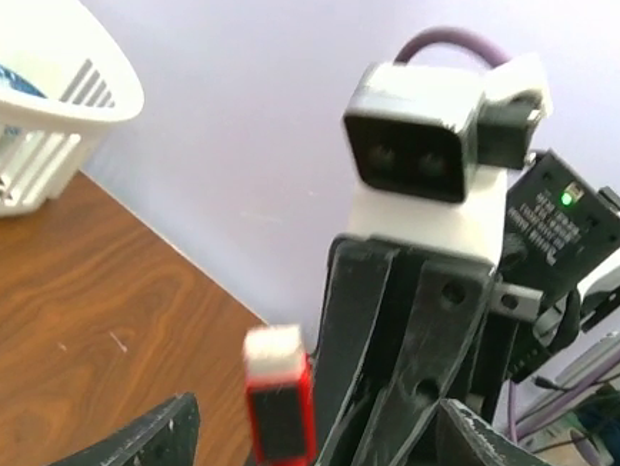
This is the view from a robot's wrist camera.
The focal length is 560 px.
Input: Under 6.4 centimeters from my fingertips to the pen at (280,392)? True or false?
Output: true
